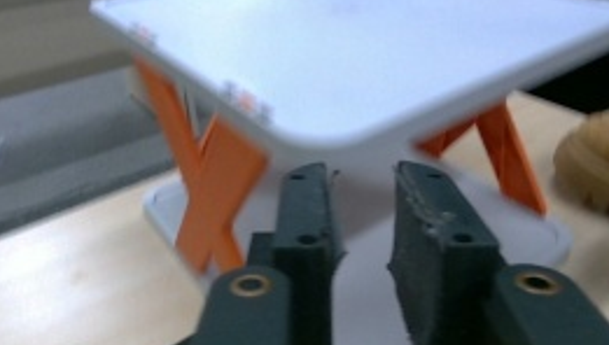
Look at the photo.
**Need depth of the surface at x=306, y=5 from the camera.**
Approx. 30.9 centimeters

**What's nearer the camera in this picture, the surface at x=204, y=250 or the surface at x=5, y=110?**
The surface at x=204, y=250

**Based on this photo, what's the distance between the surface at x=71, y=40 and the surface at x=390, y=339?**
Approx. 139.3 centimeters

